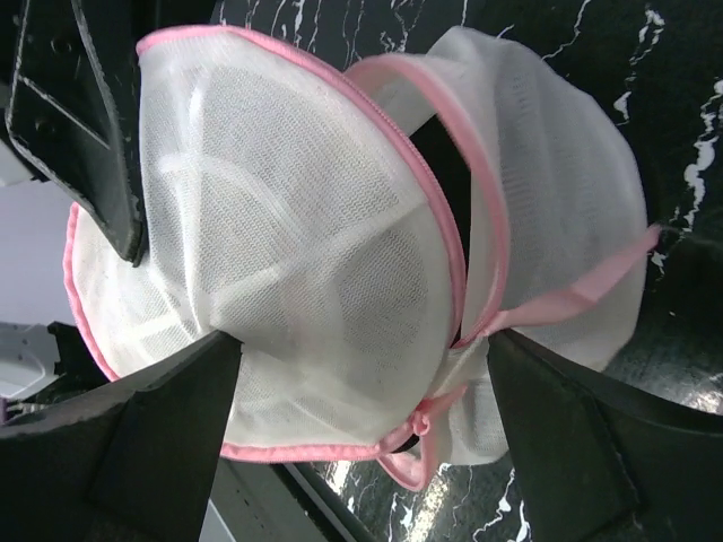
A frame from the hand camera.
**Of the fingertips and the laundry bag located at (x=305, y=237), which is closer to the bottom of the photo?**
the fingertips

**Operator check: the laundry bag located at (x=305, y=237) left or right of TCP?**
left

